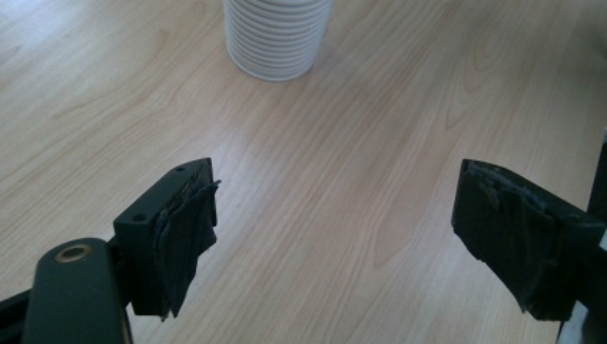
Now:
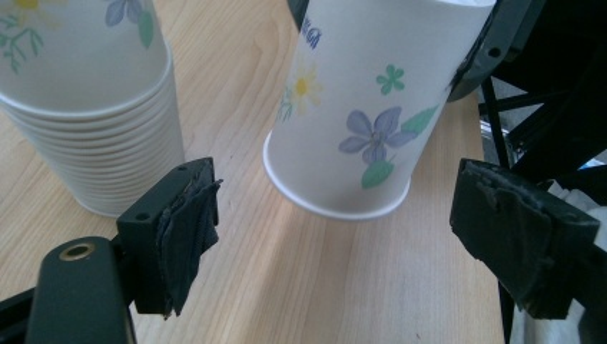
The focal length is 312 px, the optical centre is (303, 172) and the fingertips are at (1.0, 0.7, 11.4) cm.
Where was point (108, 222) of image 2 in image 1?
[251, 81]
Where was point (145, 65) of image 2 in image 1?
out of view
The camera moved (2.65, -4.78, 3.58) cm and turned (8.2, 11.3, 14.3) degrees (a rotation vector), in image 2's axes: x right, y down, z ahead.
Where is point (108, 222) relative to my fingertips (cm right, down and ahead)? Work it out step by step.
Match in image 1: (251, 81)
Lens distortion: small
Without the rotation = (251, 81) rotated by (-8.2, -11.3, -14.3) degrees = (171, 147)
Parallax in y = 147 - 222 = -75 px
Pixels from centre = 147 - 172 = -25 px
Depth = (focal length * move down - pixels from centre * move ahead) / parallax = (312 * (-4.78) - (-25) * 3.58) / (-75) = (-1491.36 - (-89.5)) / (-75) = -1401.86 / (-75) = 18.7 cm
Right of the camera ≈ -11.8 cm
Down from the camera ≈ 3.1 cm
From the fingertips = (right, down, depth) - fingertips = (-11.8, 3.1, 18.7) - (1.0, 0.7, 11.4) = (-12.8, 2.4, 7.3) cm
Between the fingers? no
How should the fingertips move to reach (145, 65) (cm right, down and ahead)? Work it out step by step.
Match in image 1: out of view, so can't triangulate
Depth ≈ 12.7 cm
Right of the camera = (x - centre x) * depth / focal length = (145 - 303) * 12.7 / 312 = -6.4 cm
Down from the camera = (y - centre y) * depth / focal length = (65 - 172) * 12.7 / 312 = -4.4 cm
From the fingertips = (right, down, depth) - fingertips = (-6.4, -4.4, 12.7) - (1.0, 0.7, 11.4) = (-7.4, -5.1, 1.3) cm
Between the fingers? no
